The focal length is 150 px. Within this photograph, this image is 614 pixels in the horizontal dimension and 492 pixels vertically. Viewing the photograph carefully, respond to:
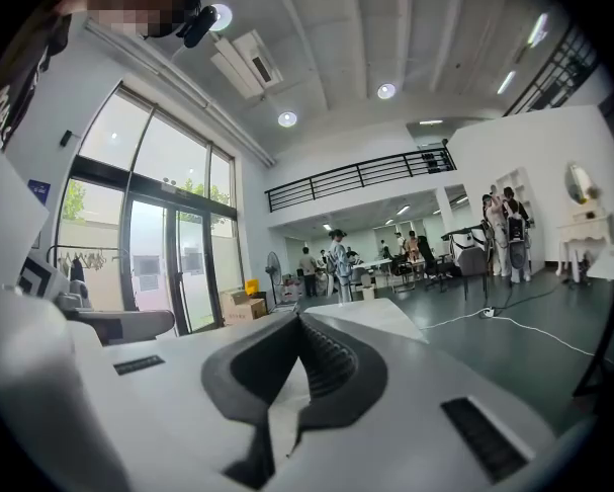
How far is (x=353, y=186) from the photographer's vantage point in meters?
4.118

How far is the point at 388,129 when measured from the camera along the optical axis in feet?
12.264

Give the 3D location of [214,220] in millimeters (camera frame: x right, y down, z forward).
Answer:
(-2067, -568, 3083)

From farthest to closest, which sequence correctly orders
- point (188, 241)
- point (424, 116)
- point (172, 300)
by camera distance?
1. point (424, 116)
2. point (188, 241)
3. point (172, 300)

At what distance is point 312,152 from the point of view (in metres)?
4.496

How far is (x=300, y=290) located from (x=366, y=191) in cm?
334.9

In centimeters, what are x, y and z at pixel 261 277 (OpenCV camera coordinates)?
(-118.1, 83.7, 385.1)

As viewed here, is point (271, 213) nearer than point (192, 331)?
No

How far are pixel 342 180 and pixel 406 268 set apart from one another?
2.912 meters

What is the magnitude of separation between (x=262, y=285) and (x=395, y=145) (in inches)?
218.78

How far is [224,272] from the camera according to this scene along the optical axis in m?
3.066

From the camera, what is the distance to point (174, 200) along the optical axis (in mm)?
2053

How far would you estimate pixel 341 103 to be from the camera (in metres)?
3.880

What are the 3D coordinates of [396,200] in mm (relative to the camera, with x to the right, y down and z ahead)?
(2721, -1350, 4186)

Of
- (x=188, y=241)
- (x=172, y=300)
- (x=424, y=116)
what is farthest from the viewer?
(x=424, y=116)

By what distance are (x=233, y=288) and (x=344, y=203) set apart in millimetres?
3523

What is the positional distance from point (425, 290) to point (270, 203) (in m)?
4.852

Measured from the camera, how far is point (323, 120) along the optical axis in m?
4.283

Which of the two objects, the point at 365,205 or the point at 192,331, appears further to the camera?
the point at 365,205

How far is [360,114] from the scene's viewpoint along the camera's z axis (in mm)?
3916

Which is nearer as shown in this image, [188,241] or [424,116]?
[188,241]

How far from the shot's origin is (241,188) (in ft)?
12.131

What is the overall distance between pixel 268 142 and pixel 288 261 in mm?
4574
